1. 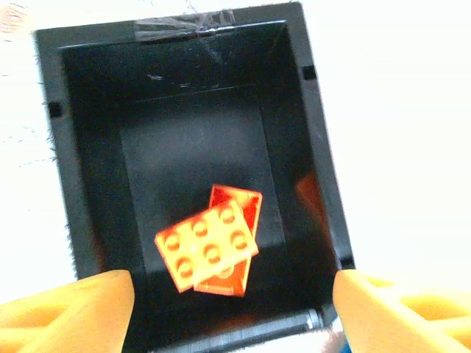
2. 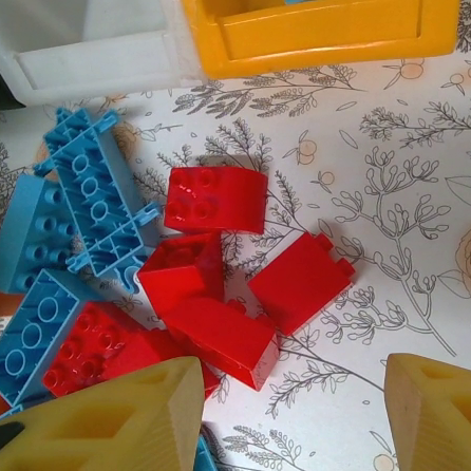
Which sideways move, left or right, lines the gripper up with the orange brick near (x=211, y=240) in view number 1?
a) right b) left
b
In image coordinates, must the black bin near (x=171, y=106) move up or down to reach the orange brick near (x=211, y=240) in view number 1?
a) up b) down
b
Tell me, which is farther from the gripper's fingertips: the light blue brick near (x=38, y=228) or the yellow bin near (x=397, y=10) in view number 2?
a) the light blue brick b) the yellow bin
a
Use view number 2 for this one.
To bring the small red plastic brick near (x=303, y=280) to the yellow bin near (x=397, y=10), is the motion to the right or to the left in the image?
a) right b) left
a
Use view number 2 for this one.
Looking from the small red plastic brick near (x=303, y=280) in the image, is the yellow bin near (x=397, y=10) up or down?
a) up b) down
a
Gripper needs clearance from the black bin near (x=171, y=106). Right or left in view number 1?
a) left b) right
b
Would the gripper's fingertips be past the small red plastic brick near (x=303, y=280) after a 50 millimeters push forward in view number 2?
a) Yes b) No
b
